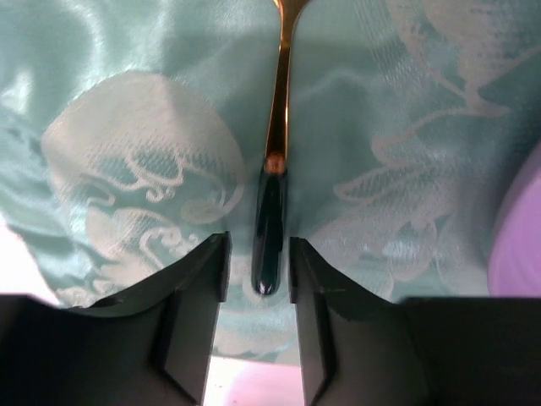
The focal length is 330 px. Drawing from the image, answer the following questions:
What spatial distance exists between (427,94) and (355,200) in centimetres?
4.7

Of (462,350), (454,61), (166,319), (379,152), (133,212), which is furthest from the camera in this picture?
(133,212)

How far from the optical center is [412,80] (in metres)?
0.099

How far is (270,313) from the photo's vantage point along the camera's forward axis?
194mm

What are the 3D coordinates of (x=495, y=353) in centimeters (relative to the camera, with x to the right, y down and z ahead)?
(2.1, 1.4, 3.1)

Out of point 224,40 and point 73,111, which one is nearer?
point 224,40

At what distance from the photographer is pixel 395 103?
0.104m

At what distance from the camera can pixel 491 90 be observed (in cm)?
9.8

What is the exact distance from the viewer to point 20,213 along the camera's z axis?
16.3cm

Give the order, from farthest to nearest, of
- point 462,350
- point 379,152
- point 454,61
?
point 379,152, point 454,61, point 462,350

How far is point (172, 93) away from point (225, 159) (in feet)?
0.098

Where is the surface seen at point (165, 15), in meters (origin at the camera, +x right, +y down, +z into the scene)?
(-0.030, -0.055, 0.095)

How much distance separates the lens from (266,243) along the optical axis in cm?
14.7

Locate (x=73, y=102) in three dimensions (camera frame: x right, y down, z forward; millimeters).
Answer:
(-70, -37, 118)

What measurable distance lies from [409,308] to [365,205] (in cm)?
10.4

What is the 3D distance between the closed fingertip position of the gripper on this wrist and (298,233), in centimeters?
1.9

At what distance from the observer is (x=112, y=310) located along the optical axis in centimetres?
6.5

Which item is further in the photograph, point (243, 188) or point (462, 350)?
point (243, 188)

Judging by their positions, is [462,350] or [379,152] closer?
[462,350]

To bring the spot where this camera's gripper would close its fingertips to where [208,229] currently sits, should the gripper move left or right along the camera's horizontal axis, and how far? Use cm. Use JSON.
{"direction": "left", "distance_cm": 2.3}

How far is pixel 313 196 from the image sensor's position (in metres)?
0.134

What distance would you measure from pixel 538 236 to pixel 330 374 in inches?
4.40

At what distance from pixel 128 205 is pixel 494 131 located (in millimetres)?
146

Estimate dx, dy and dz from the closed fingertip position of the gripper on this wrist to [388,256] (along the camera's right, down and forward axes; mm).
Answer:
(61, 7, 5)

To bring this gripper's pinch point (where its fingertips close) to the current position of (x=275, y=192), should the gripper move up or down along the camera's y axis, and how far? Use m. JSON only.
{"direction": "up", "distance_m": 0.022}

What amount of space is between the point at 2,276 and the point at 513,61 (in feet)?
0.919

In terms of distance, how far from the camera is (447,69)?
0.314ft
